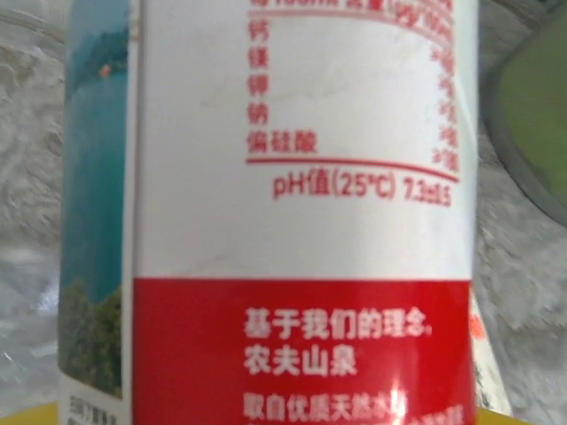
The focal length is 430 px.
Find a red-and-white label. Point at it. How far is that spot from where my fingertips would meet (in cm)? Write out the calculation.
Where the fingertips would meet: pixel (255, 409), depth ~ 9.3 cm
Red-and-white label: pixel (298, 270), depth ~ 4.9 cm
Ahead = object depth - fingertip depth = 4.9 - 9.3 = -4.4 cm
Right of the fingertips ~ 0.4 cm
Down from the fingertips ~ -3.3 cm
Total distance = sqrt(ahead**2 + right**2 + down**2) = sqrt((-4.4)**2 + 0.4**2 + (-3.3)**2) = 5.5 cm
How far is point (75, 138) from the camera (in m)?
0.061
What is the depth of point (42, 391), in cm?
20.1
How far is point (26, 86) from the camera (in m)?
0.246
